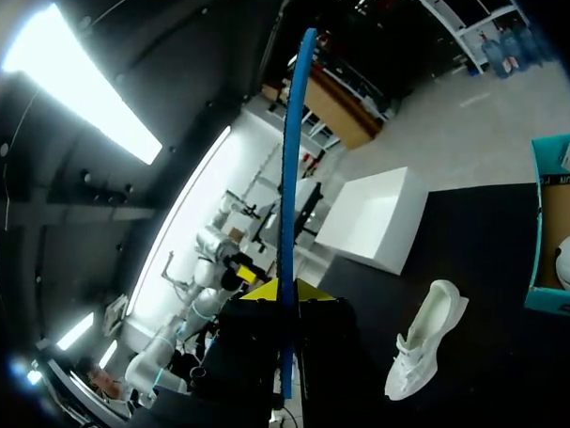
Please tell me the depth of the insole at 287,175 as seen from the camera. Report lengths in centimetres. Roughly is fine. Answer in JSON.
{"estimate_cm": 9}
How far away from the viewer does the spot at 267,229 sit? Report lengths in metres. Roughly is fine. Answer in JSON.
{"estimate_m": 2.49}
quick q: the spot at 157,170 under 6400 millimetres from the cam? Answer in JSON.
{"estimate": true}
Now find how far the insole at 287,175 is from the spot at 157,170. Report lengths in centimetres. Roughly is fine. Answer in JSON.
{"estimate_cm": 483}
